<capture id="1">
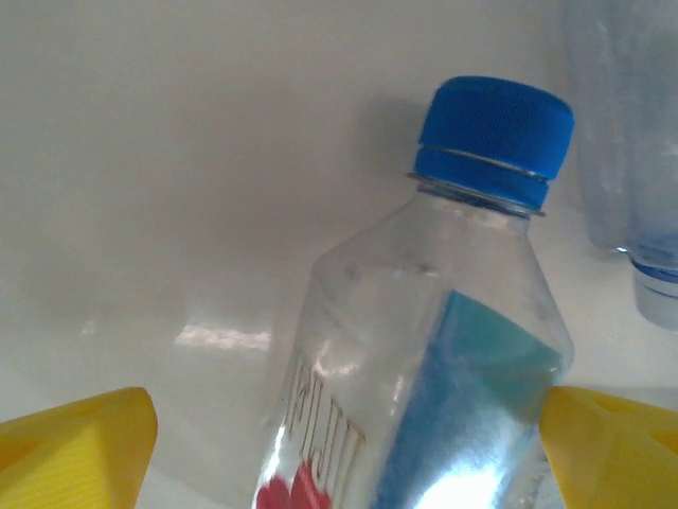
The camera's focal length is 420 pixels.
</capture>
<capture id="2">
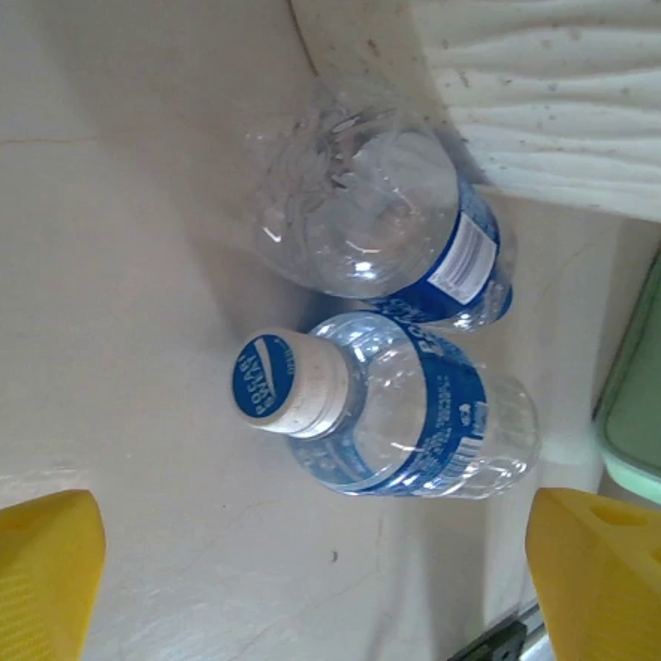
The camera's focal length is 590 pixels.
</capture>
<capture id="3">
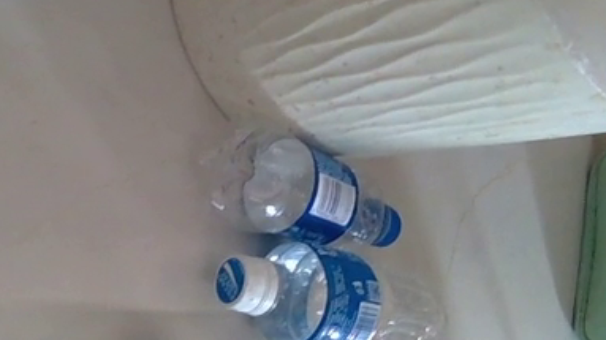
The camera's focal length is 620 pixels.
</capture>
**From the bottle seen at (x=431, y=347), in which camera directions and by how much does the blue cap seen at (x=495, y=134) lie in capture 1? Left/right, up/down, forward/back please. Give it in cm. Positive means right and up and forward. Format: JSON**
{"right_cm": 1.1, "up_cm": 4.0, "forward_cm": -0.5}

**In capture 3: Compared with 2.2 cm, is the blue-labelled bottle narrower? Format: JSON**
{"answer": false}

